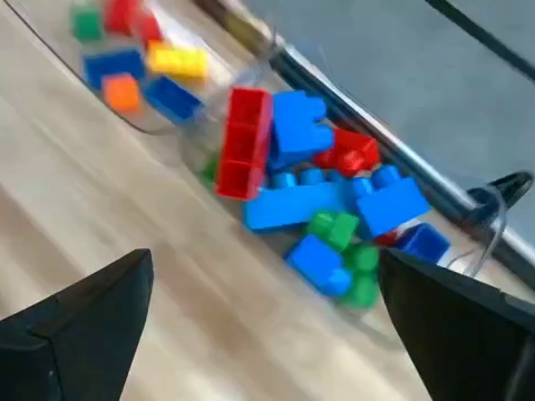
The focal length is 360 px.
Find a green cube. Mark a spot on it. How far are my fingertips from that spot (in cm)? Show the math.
Where the fingertips would meet: at (270, 263), depth ≈ 10.9 cm
Green cube: at (84, 28), depth ≈ 42.6 cm
Ahead = object depth - fingertip depth = 42.6 - 10.9 = 31.7 cm
Right of the fingertips ≈ -18.9 cm
Down from the fingertips ≈ -22.3 cm
Distance = √(ahead² + right² + down²) = √(31.7² + (-18.9)² + (-22.3)²) = 43.1 cm
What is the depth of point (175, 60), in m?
0.410
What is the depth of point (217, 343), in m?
0.364
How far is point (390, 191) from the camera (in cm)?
34.5
